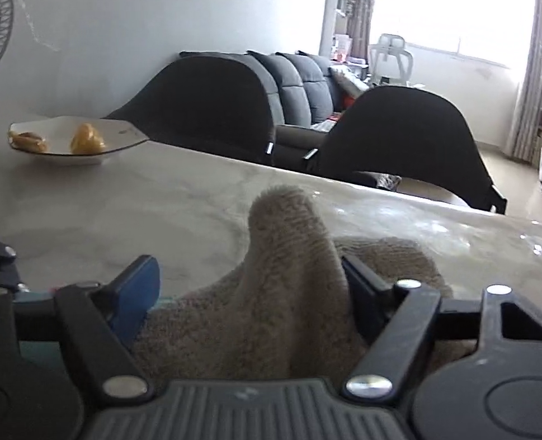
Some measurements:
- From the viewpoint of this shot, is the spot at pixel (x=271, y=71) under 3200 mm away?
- Yes.
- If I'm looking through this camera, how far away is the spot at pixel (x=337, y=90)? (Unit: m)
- Somewhere near 3.112 m.
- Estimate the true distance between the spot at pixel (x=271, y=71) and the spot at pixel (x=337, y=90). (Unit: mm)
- 1328 mm or so.
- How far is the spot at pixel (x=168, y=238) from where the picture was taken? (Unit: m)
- That's 0.321 m.
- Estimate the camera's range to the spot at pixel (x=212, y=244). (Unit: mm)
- Roughly 323 mm.
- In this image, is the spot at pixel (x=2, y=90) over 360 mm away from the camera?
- Yes.
